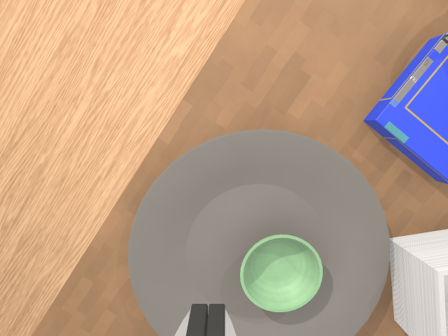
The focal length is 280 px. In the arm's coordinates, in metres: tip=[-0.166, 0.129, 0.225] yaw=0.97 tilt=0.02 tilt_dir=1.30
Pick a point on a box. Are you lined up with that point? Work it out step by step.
Box: pixel (418, 110)
Going straight down, the gripper lands at: (213, 232)
Gap right in the picture: about 0.189 m
Gap up in the picture: about 0.121 m
Picture right, in the arm's axes = (cos(yaw), sin(yaw)) = (cos(0.97), sin(0.97)) = (0.565, 0.825)
Picture up, in the arm's axes = (-sin(yaw), cos(yaw)) = (-0.825, 0.565)
Move = gap right * picture right + gap up * picture up = 0.189 * (0.565, 0.825) + 0.121 * (-0.825, 0.565) = (0.007, 0.224) m
New position = tip + move = (-0.166, 0.129) + (0.007, 0.224) = (-0.159, 0.353) m
Distance to move = sqrt(0.007^2 + 0.224^2) = 0.224 m
Lined up (within 0.02 m)? 0.224 >= 0.02, so no
